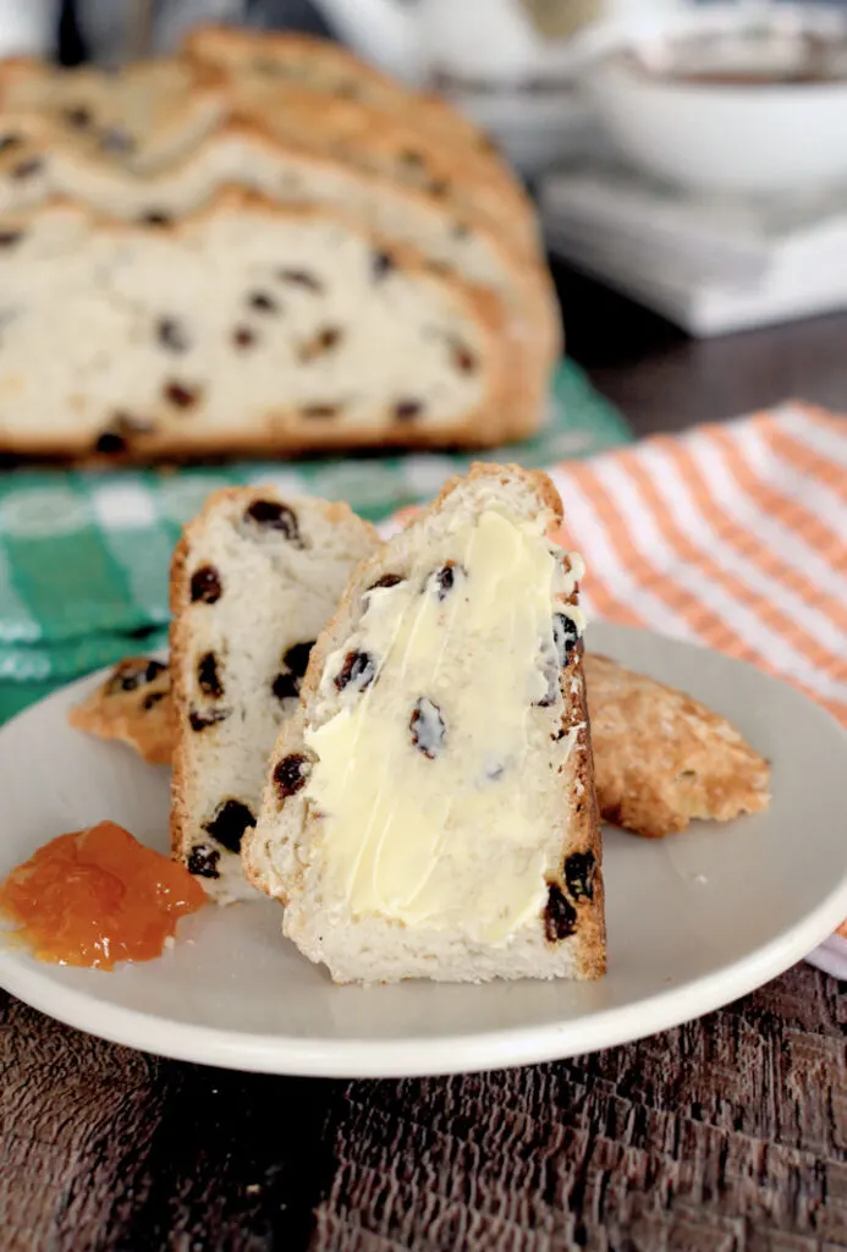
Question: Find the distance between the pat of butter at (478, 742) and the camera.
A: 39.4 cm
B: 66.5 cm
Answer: A

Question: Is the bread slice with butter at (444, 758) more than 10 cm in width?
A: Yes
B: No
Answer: B

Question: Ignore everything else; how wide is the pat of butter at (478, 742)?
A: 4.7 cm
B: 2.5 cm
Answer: A

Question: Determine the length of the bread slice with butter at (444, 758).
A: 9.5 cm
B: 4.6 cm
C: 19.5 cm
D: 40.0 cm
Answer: A

